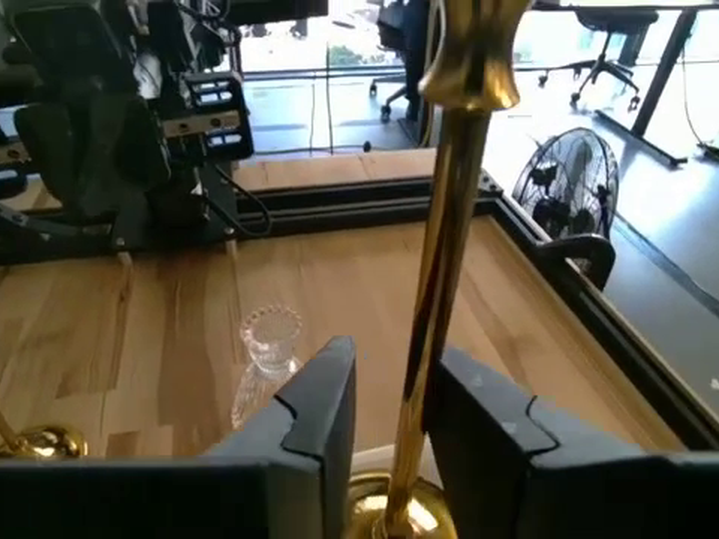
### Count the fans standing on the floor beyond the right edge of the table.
One

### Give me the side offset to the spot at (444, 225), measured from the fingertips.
Relative to the jaws, the side-to-side position of the spot at (444, 225) is 0.1 inches right.

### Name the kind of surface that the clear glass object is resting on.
A wooden tabletop

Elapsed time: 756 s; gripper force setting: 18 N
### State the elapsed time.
756 s

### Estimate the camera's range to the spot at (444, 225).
By my estimate, the spot at (444, 225) is 2.7 inches from the camera.

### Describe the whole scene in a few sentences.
A gripper with dark jaws is closed around a tall, shiny gold-coloured stand over a wooden table with a black frame. A clear glass piece with a beaded rim stands nearby, and part of another gold-coloured base shows at the left. Beyond the table are black mechanical equipment, a fan, office chairs and a bright window area.

